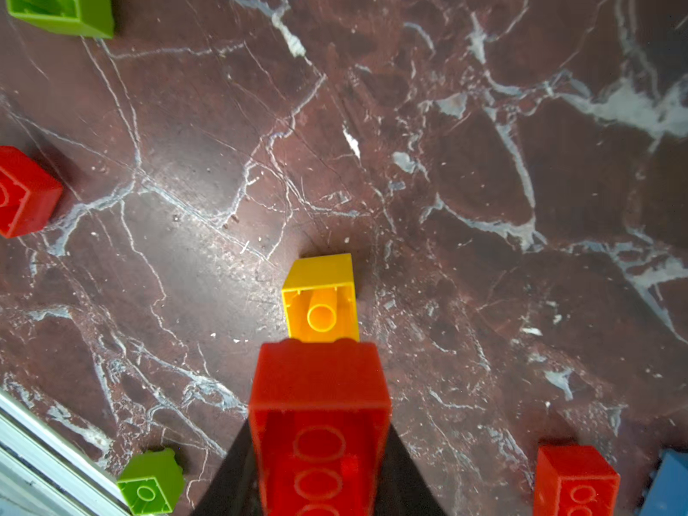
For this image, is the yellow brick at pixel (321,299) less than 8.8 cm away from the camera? No
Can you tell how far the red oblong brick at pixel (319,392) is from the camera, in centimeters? That's 6.6 cm.
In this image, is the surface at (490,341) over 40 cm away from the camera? No
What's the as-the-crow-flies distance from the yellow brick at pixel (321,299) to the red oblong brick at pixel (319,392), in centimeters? roughly 6.5 cm
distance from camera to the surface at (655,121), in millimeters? Roughly 148 mm.
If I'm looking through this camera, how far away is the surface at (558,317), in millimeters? Its depth is about 178 mm.
